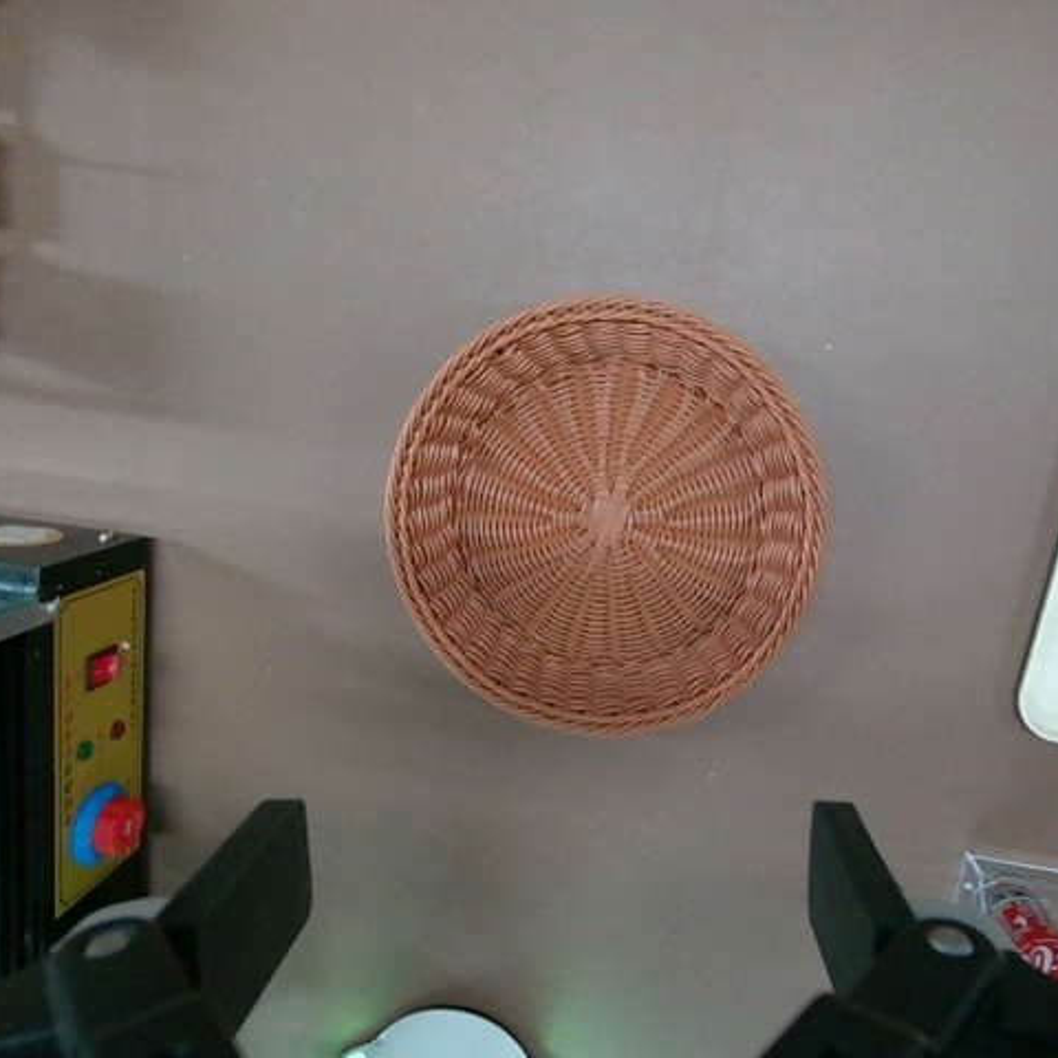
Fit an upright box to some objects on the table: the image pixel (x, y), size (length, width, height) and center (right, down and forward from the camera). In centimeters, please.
1. round wicker basket: [607, 514], [28.4, 28.2, 5.6], [5.3, -0.9, 59.1] cm

